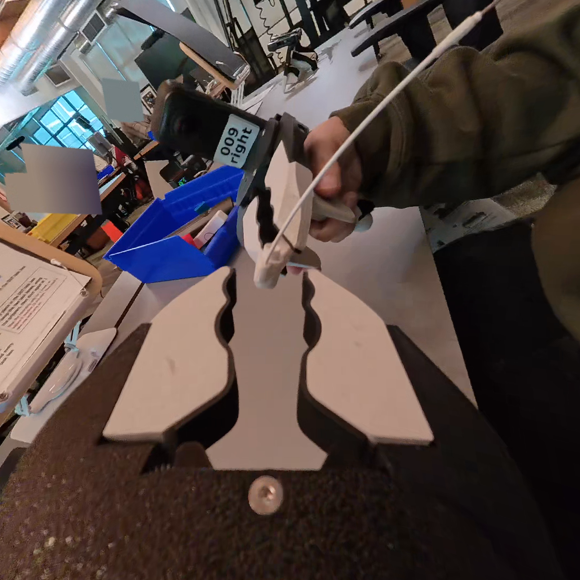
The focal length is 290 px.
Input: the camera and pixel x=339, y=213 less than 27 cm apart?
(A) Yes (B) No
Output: A
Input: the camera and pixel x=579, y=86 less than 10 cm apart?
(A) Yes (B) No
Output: B
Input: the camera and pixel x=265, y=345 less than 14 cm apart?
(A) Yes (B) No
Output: B
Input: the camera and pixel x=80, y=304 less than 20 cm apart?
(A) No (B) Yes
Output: A
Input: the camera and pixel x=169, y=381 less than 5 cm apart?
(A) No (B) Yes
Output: A
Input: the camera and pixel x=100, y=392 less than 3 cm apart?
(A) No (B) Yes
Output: A
